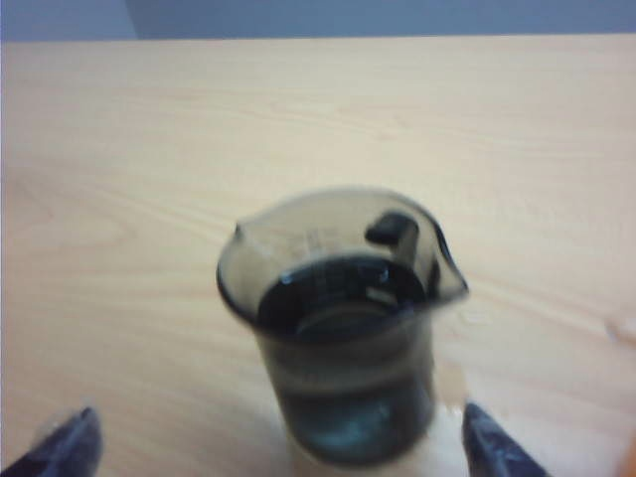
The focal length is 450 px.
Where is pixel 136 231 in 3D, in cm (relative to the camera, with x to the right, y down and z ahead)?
(-10.5, -0.3, 25.5)

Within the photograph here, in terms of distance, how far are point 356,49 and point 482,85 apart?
176mm

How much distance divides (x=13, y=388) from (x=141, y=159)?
7.65 inches

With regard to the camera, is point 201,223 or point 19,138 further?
point 19,138

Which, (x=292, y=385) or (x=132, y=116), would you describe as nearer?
(x=292, y=385)

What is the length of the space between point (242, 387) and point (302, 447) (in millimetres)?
33

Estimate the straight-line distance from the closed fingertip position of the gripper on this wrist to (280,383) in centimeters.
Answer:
2.7

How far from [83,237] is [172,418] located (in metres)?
0.147

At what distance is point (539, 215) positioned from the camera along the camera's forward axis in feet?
0.705

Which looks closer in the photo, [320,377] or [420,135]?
[320,377]

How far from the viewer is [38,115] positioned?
17.71 inches

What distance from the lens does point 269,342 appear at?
109mm

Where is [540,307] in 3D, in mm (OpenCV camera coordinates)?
(82, 27, 172)

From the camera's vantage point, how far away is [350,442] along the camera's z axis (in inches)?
5.03

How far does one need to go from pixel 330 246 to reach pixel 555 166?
16.6cm

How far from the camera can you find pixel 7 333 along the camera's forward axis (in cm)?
20.3

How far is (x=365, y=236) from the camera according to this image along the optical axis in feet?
0.470

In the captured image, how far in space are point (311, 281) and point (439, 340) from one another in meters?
0.056

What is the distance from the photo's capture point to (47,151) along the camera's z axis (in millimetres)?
370

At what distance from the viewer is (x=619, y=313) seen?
0.164 m

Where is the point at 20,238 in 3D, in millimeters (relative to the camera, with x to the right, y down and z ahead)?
(-178, 1, 267)

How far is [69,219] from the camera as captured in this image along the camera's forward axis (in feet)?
0.908

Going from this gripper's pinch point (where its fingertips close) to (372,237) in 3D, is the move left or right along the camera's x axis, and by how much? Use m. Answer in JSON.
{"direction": "right", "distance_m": 0.024}

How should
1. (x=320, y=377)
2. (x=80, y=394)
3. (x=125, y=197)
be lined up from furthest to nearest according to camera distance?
(x=125, y=197)
(x=80, y=394)
(x=320, y=377)

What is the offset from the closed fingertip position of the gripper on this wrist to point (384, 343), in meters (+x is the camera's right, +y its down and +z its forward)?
(0.023, -0.013, 0.009)

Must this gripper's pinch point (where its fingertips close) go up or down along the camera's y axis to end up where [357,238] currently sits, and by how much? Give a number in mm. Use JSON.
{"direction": "up", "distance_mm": 37}

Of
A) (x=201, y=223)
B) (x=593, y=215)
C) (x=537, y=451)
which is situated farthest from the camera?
(x=201, y=223)
